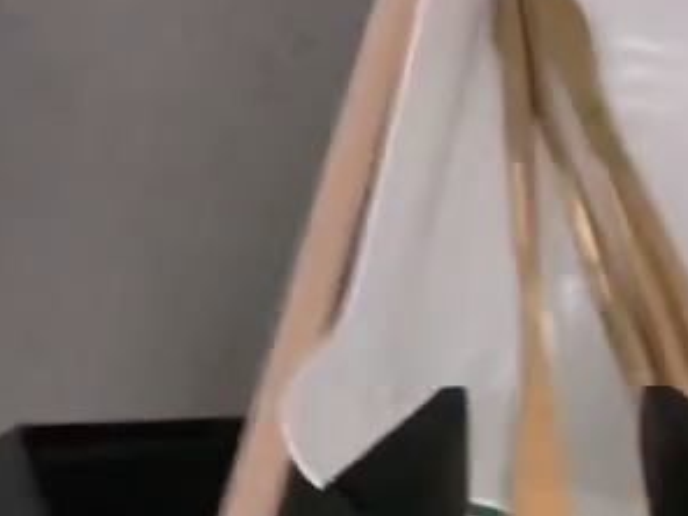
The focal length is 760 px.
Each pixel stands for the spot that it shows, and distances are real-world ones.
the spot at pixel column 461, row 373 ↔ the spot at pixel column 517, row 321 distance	0.022 metres
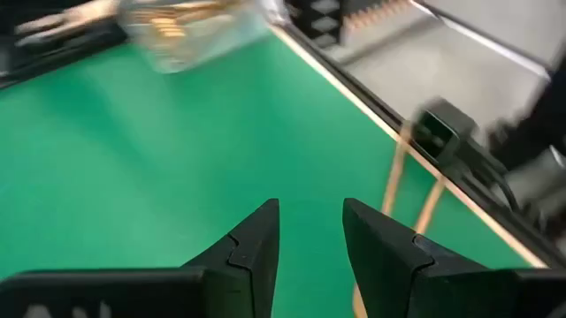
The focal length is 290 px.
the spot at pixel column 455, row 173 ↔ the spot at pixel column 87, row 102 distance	0.466 metres
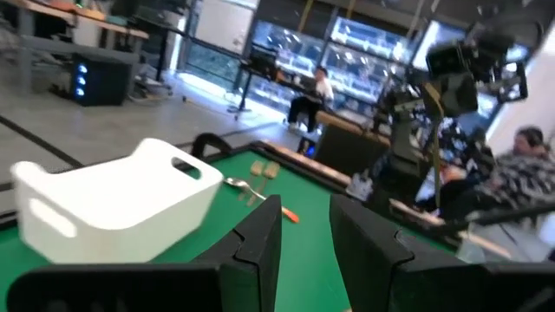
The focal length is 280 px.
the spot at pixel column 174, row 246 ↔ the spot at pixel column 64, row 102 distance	3.324 metres
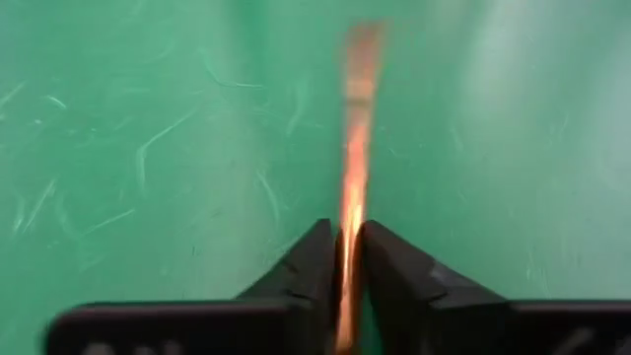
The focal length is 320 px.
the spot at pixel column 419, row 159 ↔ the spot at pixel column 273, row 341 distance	0.064 metres
